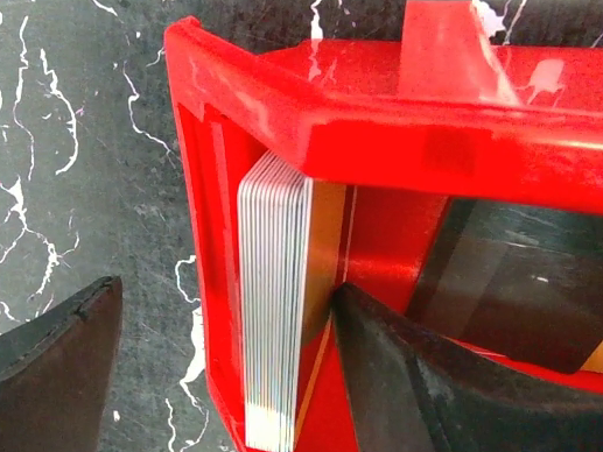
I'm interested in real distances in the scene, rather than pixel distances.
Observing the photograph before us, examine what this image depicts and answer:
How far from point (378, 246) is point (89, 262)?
10.3cm

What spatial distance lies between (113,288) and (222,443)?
12.7cm

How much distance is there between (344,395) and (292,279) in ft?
0.223

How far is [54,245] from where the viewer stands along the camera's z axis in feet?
0.568

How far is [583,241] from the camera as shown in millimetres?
143

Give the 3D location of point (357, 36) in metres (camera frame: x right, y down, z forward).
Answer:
(0.014, -0.048, 0.132)

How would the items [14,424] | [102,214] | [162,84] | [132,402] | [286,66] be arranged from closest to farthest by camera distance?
1. [14,424]
2. [286,66]
3. [162,84]
4. [102,214]
5. [132,402]

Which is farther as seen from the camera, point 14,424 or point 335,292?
point 335,292

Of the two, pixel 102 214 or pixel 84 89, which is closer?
pixel 84 89

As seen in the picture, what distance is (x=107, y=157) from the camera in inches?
6.03

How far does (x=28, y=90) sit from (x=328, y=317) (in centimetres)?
11.2

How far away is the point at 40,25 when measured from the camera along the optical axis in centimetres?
13.1

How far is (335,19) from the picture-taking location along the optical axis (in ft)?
0.425

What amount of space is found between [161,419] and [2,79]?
0.529 ft

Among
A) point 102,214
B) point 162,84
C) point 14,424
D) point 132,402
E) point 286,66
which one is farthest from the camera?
point 132,402

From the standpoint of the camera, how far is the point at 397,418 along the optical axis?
0.096 metres

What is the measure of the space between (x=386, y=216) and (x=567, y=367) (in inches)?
2.98

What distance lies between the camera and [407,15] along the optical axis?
12.1 cm

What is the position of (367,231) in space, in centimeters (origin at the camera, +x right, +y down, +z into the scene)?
(1.9, 0.2, 15.3)

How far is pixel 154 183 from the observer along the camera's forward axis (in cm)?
15.7

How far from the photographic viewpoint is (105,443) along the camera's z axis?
0.240 m

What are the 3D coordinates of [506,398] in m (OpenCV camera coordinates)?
(0.027, 0.023, 0.071)

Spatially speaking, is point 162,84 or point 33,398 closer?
point 33,398
